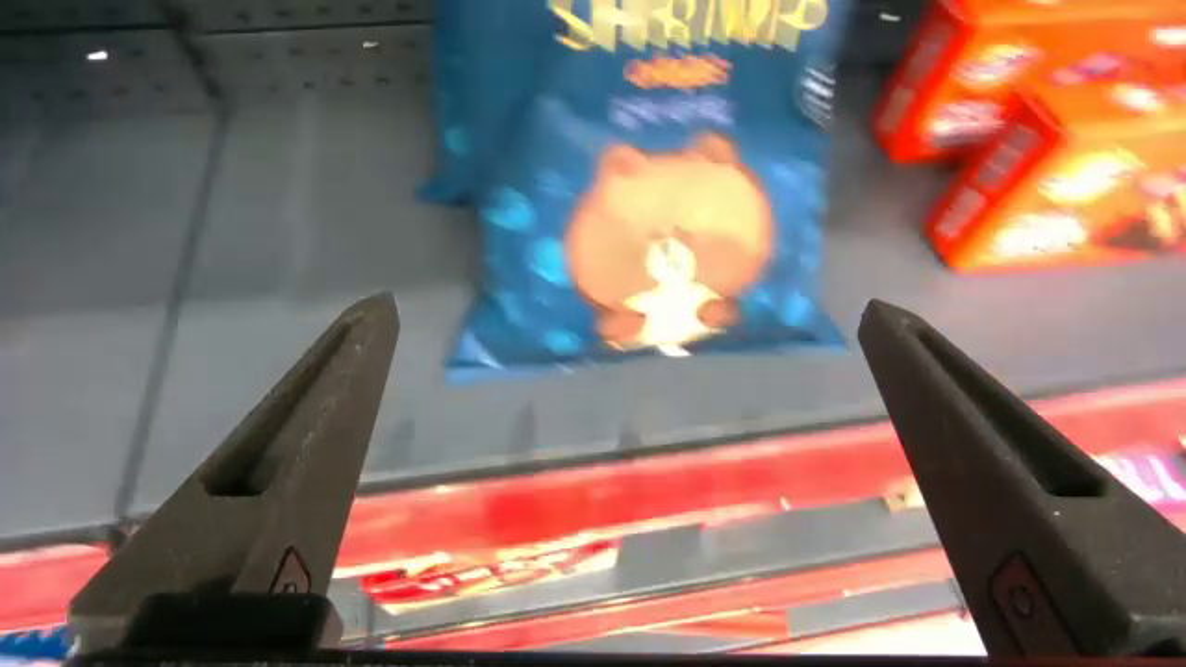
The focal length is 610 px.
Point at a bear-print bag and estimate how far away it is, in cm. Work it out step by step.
Position in the image: (653, 197)
Edge pixels: (482, 188), (825, 188)
Apparent size = 825 - 482 = 343 px
True size: about 14.5 cm
Distance = focal length * true size / apparent size = 610 * 14.5 / 343 = 25.8 cm
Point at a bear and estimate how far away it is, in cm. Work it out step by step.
Position in the image: (669, 239)
Edge pixels: (568, 258), (773, 235)
Apparent size = sqrt((773 - 568)^2 + (258 - 235)^2) = 206 px
True size: about 8.7 cm
Distance = focal length * true size / apparent size = 610 * 8.7 / 206 = 25.8 cm
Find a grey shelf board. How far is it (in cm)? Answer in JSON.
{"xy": [100, 176], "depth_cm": 38.2}
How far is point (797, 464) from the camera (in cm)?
29.8
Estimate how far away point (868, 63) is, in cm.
47.8
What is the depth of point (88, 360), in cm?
31.0
